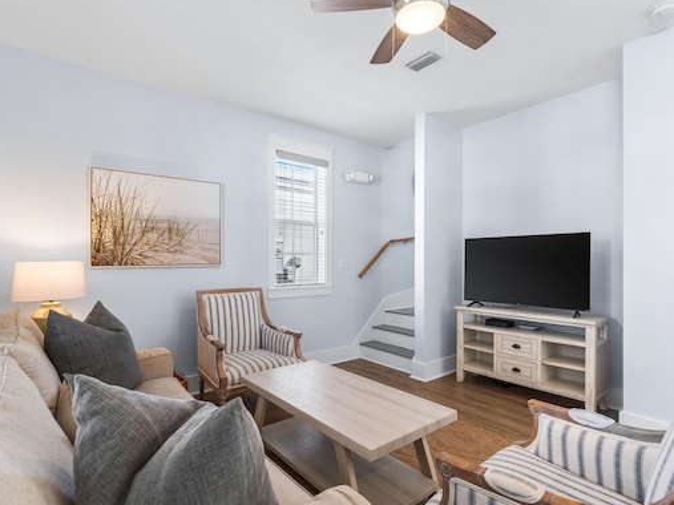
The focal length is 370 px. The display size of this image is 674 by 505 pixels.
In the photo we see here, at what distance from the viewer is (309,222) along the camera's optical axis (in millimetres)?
4282

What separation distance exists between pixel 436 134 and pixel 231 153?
215 cm

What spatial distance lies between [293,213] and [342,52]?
185 cm

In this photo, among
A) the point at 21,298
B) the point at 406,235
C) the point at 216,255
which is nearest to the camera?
the point at 21,298

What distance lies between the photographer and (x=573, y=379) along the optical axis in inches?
129

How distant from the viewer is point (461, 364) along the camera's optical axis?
3713 millimetres

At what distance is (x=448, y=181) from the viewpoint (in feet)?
13.5

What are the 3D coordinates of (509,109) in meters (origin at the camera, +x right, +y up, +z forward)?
(1.76, 1.45, 3.77)

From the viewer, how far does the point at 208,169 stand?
3461 mm

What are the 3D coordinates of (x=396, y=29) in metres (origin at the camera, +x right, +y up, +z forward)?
(0.32, 1.17, 1.96)

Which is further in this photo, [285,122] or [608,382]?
[285,122]

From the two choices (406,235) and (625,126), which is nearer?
(625,126)

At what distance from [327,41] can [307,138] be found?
1.66m

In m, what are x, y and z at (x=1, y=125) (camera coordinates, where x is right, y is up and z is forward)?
(-2.34, 0.88, 2.58)

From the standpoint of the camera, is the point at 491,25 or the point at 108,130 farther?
the point at 108,130

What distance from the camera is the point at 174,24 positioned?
2.38 metres

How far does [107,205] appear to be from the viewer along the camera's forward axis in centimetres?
295

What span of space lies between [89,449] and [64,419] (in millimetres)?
805

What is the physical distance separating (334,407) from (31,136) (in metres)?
2.85

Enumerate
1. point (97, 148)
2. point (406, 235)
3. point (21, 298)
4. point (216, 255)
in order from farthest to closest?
point (406, 235), point (216, 255), point (97, 148), point (21, 298)

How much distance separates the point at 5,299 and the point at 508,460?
3260 mm

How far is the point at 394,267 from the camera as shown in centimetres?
499

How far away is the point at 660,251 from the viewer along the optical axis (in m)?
2.49
